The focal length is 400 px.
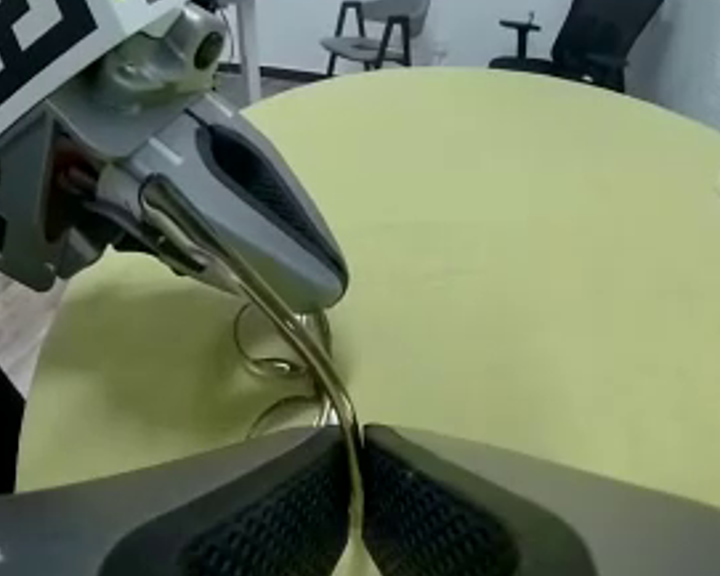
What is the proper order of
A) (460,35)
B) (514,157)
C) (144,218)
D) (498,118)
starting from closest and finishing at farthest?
1. (144,218)
2. (514,157)
3. (498,118)
4. (460,35)

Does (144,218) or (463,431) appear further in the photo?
(463,431)

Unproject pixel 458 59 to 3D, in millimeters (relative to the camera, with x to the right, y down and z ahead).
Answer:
(597, -1348, 2100)

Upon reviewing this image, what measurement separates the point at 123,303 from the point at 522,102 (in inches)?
22.44

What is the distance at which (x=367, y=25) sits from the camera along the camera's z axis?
196.8 cm

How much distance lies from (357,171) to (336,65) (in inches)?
87.68

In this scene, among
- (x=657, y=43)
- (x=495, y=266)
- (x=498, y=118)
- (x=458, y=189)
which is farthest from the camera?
(x=657, y=43)

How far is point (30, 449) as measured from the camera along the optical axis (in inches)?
6.59

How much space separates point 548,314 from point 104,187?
0.25 m

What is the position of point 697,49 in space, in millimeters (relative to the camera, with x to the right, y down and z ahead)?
(1362, -895, 1128)

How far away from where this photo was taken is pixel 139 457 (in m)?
0.17

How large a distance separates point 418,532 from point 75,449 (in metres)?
0.18

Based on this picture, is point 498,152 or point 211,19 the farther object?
point 498,152

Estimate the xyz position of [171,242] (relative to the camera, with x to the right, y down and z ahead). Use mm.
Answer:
(-67, -15, 134)

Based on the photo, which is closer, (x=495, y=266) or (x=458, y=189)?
(x=495, y=266)

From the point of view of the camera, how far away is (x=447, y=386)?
213 millimetres

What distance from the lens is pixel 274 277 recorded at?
15.2 cm

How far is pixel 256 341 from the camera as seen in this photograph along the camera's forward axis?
22.6cm

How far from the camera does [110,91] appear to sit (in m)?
0.10

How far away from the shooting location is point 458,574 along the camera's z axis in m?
0.07

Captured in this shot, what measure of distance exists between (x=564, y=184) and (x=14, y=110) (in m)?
0.42

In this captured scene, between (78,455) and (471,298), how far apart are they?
0.24 m

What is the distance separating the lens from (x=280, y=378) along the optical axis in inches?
8.30
